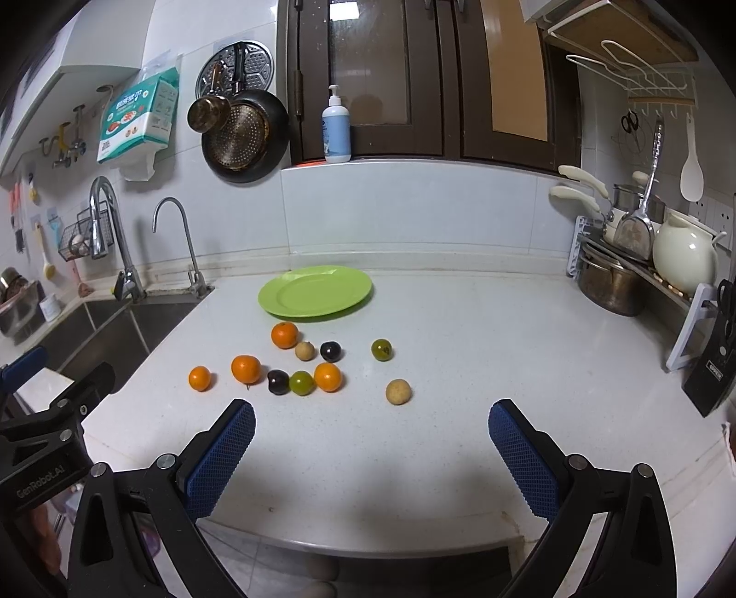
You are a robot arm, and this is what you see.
| pixel (333, 259) observed depth | 636 millimeters |
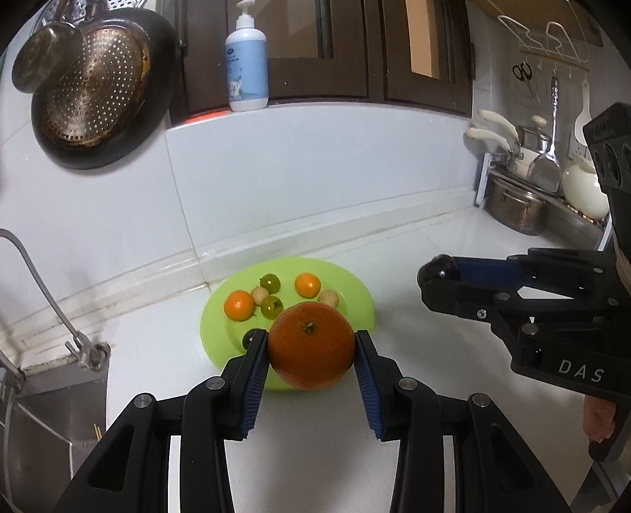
| pixel (495, 324) observed depth | 86 millimeters |
